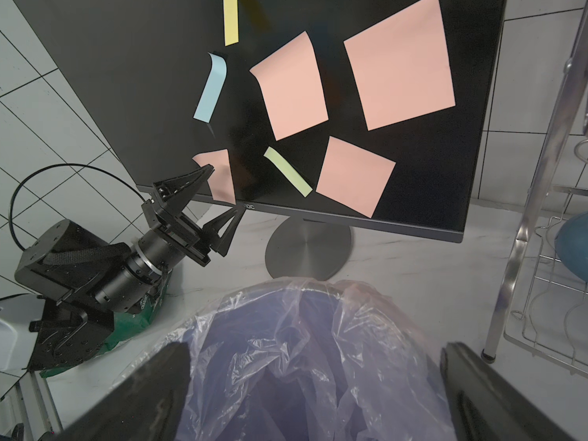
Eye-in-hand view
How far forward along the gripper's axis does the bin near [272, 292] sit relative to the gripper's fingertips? Approximately 90 millimeters.
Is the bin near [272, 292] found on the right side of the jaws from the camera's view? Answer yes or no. No.
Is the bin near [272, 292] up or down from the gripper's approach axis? Down.
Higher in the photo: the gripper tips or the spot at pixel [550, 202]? The spot at pixel [550, 202].
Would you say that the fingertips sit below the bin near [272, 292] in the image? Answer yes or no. Yes.
